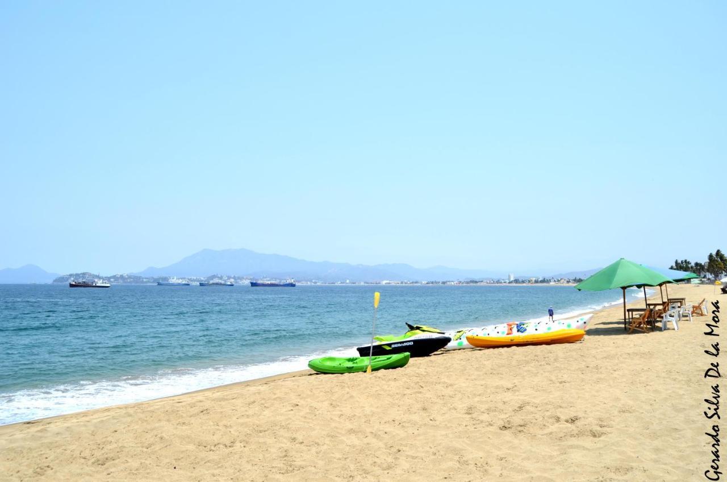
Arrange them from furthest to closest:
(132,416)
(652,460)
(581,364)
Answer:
1. (581,364)
2. (132,416)
3. (652,460)

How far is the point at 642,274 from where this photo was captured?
15.0 m

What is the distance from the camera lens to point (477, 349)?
1488 cm

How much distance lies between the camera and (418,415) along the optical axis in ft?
24.3

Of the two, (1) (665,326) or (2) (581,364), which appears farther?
(1) (665,326)

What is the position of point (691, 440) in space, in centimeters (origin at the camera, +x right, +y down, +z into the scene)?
(377, 230, 555)

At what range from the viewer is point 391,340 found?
14.2 metres

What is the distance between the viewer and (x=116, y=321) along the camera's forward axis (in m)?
33.2

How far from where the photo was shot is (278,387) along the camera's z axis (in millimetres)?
10133

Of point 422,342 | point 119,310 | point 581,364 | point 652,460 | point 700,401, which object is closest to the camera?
point 652,460

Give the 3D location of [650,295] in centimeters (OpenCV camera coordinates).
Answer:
(3499, 661, 5875)

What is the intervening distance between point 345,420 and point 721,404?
5.35 meters

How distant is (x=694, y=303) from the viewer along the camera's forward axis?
2789 centimetres

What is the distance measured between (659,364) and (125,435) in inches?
391

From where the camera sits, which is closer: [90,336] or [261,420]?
[261,420]

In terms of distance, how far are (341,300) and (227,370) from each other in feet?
178

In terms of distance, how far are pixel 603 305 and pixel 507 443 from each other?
43.3 meters

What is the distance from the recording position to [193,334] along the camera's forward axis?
25.1m

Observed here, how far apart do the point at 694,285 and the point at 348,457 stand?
92.1 metres

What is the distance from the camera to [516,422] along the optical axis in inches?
261

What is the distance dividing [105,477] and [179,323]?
2754 centimetres

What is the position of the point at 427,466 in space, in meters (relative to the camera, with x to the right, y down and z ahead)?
(0.72, 2.55, 5.47)

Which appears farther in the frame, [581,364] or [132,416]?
[581,364]
